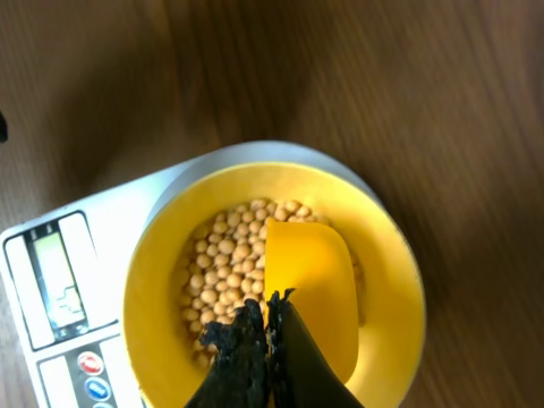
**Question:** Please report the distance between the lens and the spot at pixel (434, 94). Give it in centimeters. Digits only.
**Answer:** 24.5

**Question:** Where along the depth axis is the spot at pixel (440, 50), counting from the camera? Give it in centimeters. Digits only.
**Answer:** 24.9

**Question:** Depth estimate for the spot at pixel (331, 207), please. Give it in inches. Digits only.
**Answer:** 6.6

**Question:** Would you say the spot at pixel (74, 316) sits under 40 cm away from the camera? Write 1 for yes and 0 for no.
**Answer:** 1

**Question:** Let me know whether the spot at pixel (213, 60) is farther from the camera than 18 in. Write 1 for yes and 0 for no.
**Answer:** 0

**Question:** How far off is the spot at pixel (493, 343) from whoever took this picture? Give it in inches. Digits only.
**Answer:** 9.1

